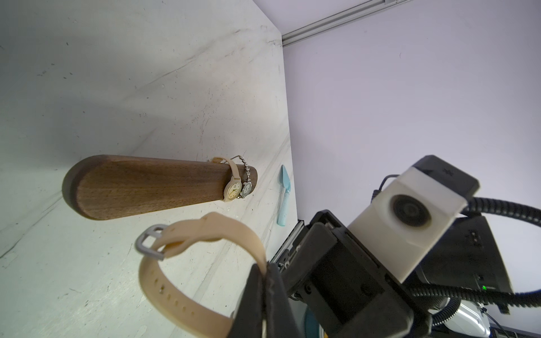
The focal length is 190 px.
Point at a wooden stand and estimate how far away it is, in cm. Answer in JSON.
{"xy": [111, 186], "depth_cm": 15.2}
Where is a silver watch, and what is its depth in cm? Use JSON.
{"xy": [246, 184], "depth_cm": 31.3}
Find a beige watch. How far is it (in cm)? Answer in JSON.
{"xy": [207, 324], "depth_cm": 10.1}
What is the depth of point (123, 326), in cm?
22.9
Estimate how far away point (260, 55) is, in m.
0.569
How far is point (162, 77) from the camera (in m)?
0.287
